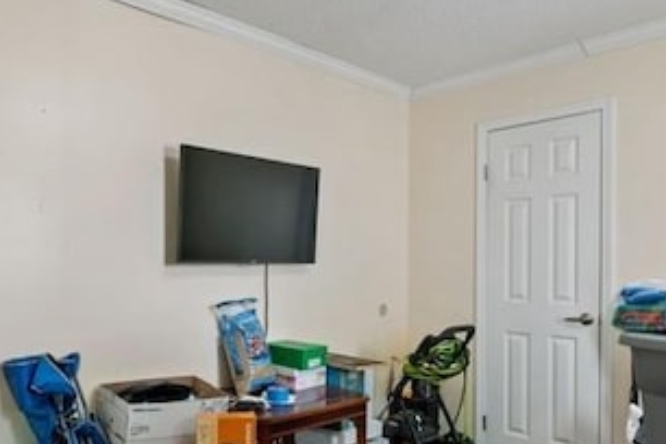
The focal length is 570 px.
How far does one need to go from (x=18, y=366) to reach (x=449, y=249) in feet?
9.20

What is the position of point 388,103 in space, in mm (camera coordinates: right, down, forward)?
(340, -779, 4119)

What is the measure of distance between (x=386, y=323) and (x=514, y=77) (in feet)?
5.66

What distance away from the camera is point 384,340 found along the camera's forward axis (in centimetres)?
394

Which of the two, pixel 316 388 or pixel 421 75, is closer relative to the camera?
pixel 316 388

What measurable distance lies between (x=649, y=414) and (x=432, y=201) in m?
3.19

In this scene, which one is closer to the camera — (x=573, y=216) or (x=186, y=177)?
(x=186, y=177)

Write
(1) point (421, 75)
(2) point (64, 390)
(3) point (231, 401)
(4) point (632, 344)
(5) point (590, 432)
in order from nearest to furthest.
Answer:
(4) point (632, 344) < (2) point (64, 390) < (3) point (231, 401) < (5) point (590, 432) < (1) point (421, 75)

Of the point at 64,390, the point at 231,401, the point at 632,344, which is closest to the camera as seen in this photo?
the point at 632,344

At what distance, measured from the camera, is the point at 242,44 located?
3.15m

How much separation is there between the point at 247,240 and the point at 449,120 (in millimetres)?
1808

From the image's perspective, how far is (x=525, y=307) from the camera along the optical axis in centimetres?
360

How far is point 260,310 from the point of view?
10.2 ft

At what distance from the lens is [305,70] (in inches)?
138

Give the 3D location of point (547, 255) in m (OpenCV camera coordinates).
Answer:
(1.22, 0.22, 3.55)

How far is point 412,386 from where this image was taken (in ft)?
11.2

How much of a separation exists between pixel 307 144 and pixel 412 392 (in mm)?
1599

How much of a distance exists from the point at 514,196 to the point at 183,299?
2.13 metres

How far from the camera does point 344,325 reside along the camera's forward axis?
3650 millimetres

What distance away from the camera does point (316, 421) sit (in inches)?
101

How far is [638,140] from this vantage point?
11.0 ft

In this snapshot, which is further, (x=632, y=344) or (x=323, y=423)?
(x=323, y=423)

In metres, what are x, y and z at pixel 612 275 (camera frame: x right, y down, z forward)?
(1.48, 0.32, 3.33)
